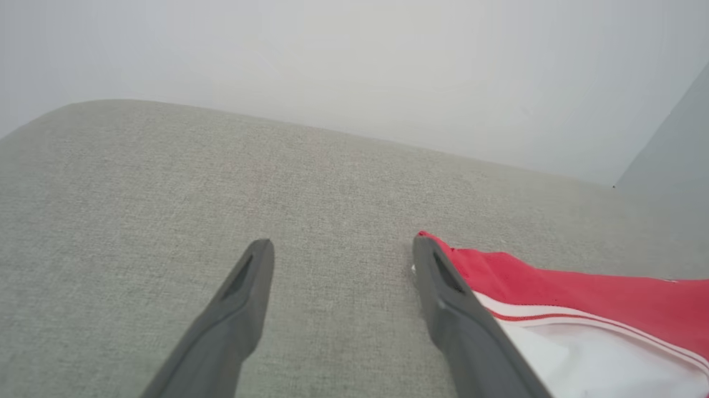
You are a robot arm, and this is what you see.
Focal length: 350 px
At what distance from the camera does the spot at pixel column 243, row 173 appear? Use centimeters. About 29.9 cm.
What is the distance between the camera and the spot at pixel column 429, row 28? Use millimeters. About 531 mm.
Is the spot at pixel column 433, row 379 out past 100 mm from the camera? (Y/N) Y.
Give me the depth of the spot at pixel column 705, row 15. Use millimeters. About 521 mm.
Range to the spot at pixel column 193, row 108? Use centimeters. About 39.8 cm.
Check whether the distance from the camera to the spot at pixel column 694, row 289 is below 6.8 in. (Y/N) N.
